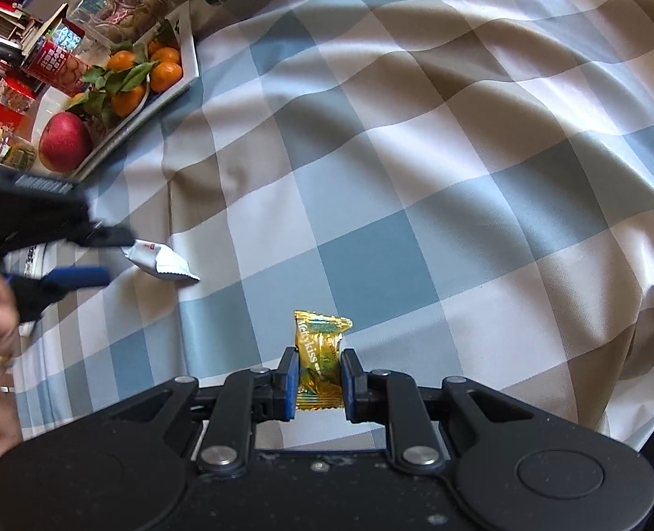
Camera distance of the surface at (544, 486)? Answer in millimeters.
roughly 40mm
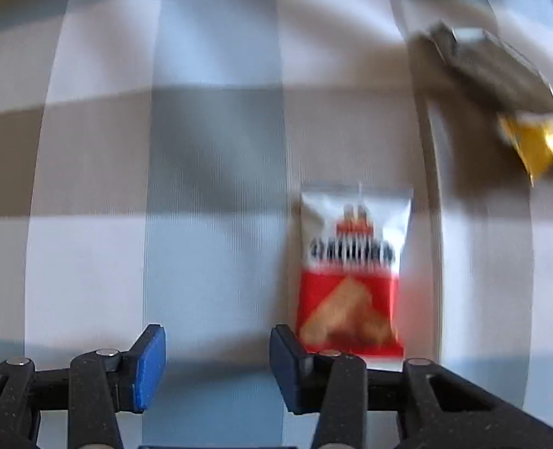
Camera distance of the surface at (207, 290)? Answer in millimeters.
roughly 170mm
